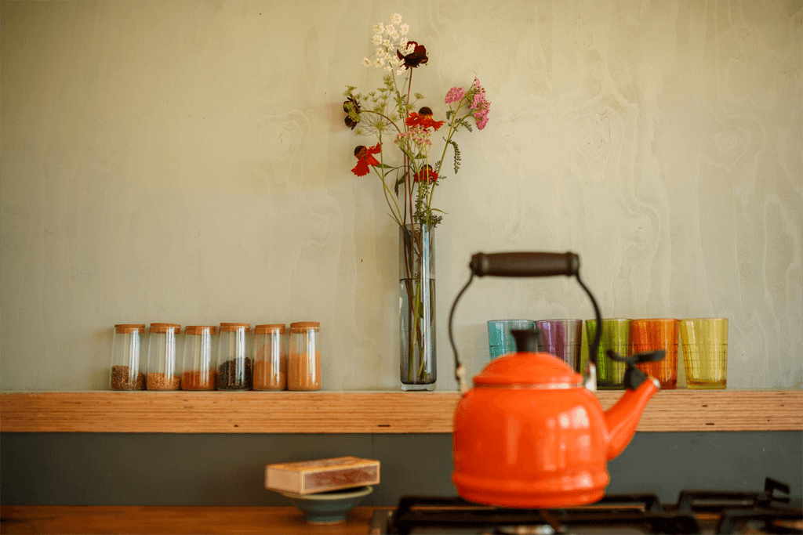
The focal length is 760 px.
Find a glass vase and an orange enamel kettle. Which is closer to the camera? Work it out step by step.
Glass vase: at (416, 307), depth: about 92.8 cm
Orange enamel kettle: at (540, 411), depth: about 66.3 cm
Depths: 66.3 < 92.8
Closer: orange enamel kettle
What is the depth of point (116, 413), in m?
0.894
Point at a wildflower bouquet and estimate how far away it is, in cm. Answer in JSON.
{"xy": [410, 174], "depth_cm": 99.3}
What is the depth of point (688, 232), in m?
0.999
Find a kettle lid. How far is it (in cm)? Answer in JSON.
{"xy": [528, 370], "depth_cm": 68.8}
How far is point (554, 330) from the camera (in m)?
0.924
